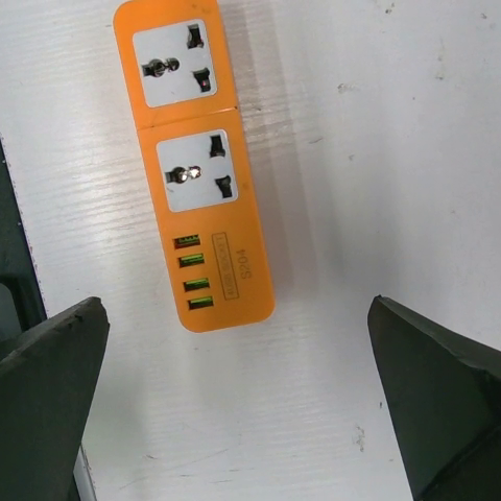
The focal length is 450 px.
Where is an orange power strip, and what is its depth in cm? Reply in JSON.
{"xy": [169, 30], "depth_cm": 20.1}
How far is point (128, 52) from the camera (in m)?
0.203
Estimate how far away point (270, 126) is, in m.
0.234
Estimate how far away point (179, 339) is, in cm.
25.5
